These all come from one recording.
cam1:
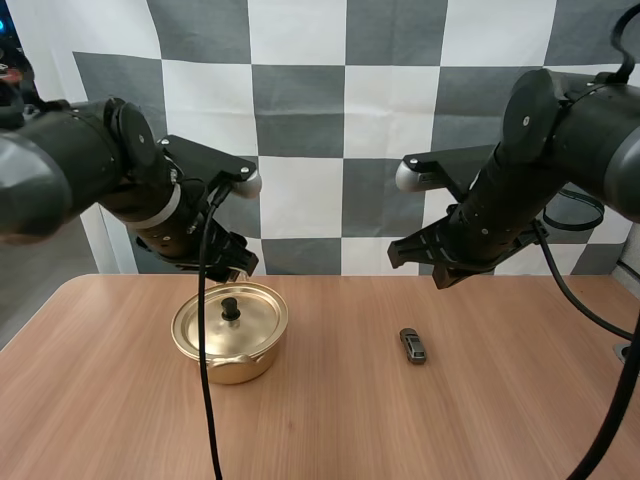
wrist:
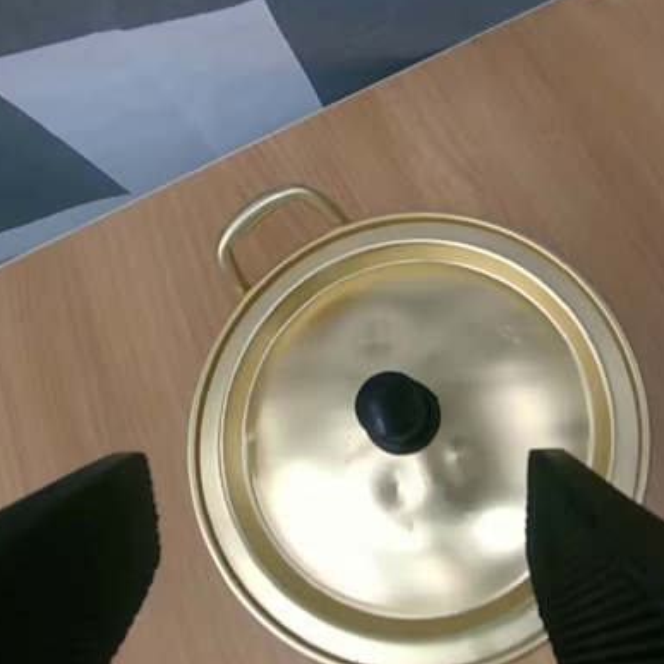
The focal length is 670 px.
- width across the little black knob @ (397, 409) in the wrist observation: 1.2 inches
